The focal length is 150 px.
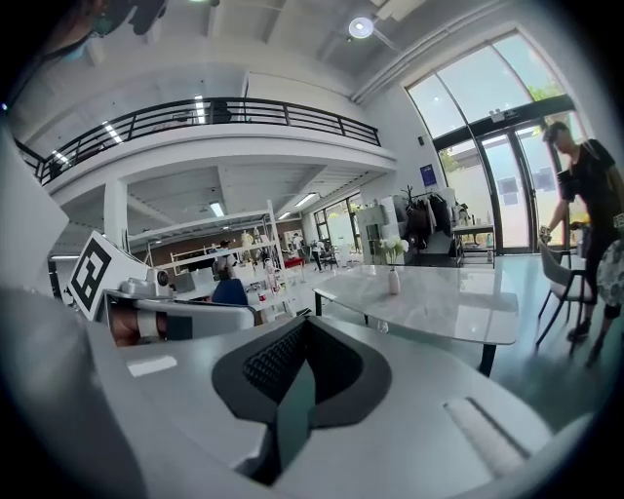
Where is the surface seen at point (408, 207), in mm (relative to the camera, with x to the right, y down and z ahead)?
(2046, -816, 2714)

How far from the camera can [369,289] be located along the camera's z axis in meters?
0.83

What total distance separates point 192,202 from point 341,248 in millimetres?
4724

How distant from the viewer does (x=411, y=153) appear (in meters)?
2.80

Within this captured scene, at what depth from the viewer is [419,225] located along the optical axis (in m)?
2.49

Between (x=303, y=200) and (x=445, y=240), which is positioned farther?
(x=303, y=200)

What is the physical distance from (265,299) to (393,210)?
3.38 metres

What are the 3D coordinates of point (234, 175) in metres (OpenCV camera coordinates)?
(-1.517, -1.410, 2.620)

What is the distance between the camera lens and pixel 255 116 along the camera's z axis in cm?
196.2

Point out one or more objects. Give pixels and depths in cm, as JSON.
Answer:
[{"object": "vase", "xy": [392, 282], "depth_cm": 70.0}]

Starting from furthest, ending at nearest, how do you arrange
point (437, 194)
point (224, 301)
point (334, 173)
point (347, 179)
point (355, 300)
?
point (347, 179) → point (334, 173) → point (437, 194) → point (224, 301) → point (355, 300)

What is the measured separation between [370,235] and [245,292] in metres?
3.42

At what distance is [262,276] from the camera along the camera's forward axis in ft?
6.26

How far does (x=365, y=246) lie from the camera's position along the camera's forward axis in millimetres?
4149

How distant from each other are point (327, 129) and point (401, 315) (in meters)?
3.44

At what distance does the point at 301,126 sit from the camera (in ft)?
7.71

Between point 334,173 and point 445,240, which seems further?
point 334,173

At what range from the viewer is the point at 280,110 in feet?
6.89
